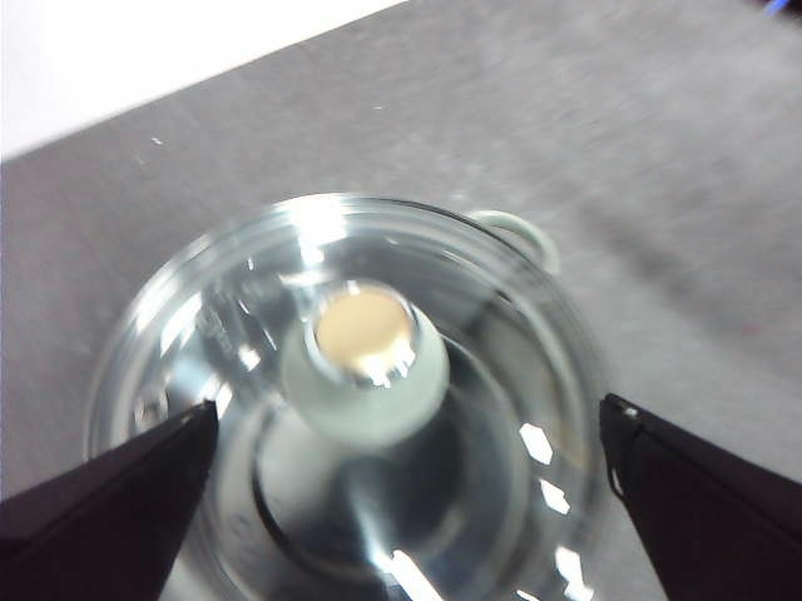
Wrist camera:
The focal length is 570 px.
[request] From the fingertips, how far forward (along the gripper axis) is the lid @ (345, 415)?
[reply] 8.7 centimeters
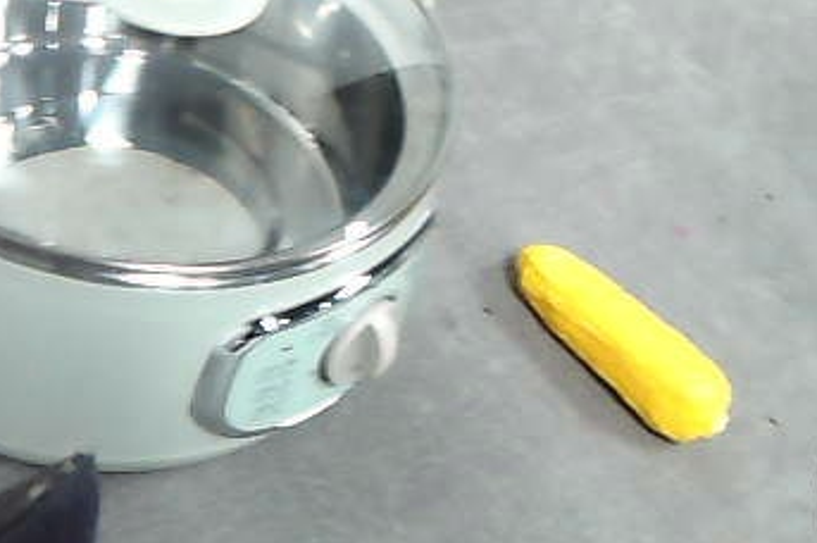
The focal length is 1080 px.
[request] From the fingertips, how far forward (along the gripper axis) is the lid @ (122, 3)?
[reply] 26.0 centimeters
